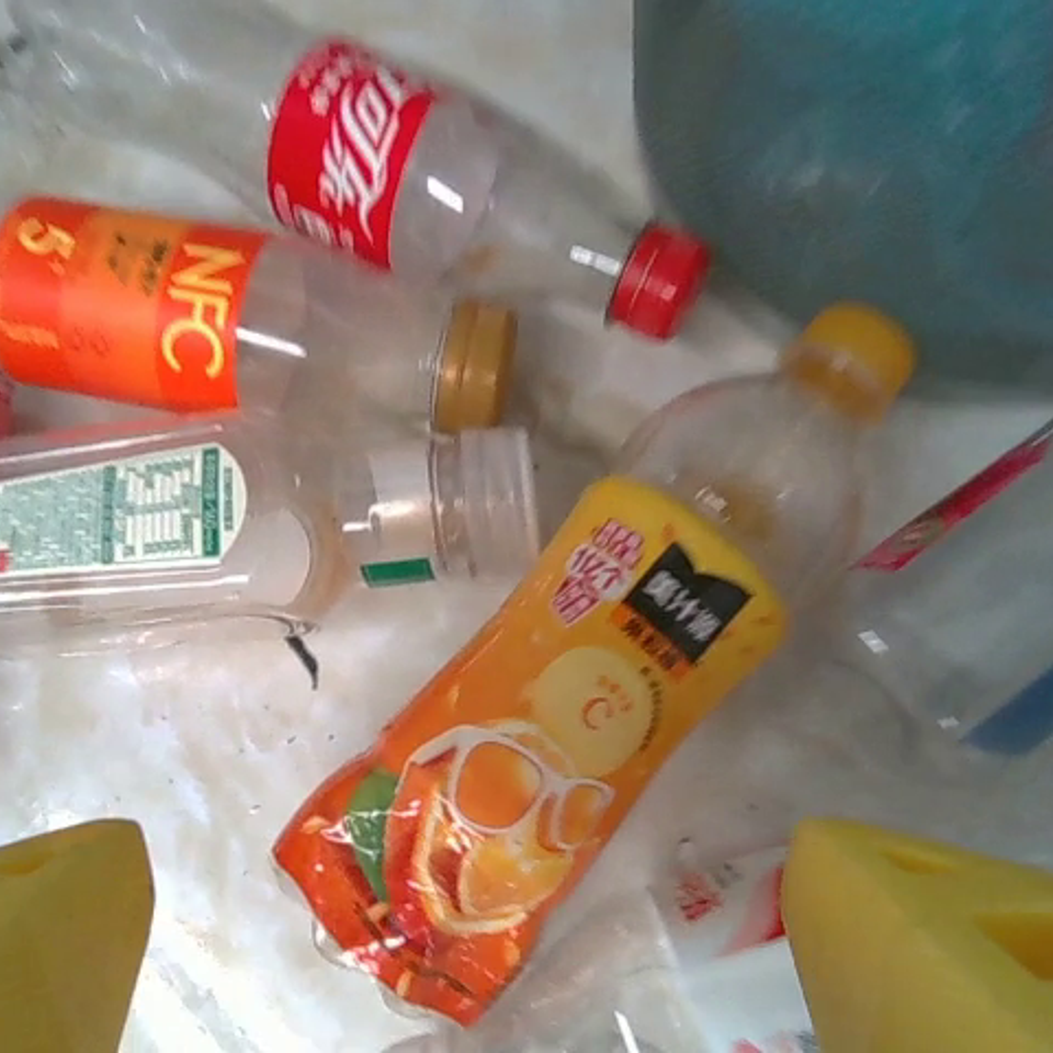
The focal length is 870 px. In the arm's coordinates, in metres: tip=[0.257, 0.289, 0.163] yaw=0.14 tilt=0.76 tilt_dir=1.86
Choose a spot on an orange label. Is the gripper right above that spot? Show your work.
Orange label: pixel (112, 306)
Spot straight below the gripper: (528, 831)
Gap right in the image ≈ -0.109 m
Gap up in the image ≈ 0.136 m
Image right, in the arm's axes = (cos(yaw), sin(yaw)) = (cos(0.14), sin(0.14)) = (0.990, 0.140)
Image up, in the arm's axes = (-sin(yaw), cos(yaw)) = (-0.140, 0.990)
Move = gap right × image right + gap up × image up = -0.109 × (0.990, 0.140) + 0.136 × (-0.140, 0.990) = (-0.127, 0.119) m
Target = tip + move = (0.257, 0.289) + (-0.127, 0.119) = (0.130, 0.408) m
Distance to move = √((-0.127)² + 0.119²) = 0.174 m
Lined up (within 0.02 m)? 0.174 ≥ 0.02, so no
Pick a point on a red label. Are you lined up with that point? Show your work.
Red label: pixel (352, 115)
Spot straight below the gripper: (528, 831)
Gap right in the image ≈ -0.042 m
Gap up in the image ≈ 0.188 m
Image right, in the arm's axes = (cos(yaw), sin(yaw)) = (cos(0.14), sin(0.14)) = (0.990, 0.140)
Image up, in the arm's axes = (-sin(yaw), cos(yaw)) = (-0.140, 0.990)
Move = gap right × image right + gap up × image up = -0.042 × (0.990, 0.140) + 0.188 × (-0.140, 0.990) = (-0.068, 0.180) m
Target = tip + move = (0.257, 0.289) + (-0.068, 0.180) = (0.189, 0.469) m
Distance to move = √((-0.068)² + 0.180²) = 0.192 m
Lined up (within 0.02 m)? 0.192 ≥ 0.02, so no
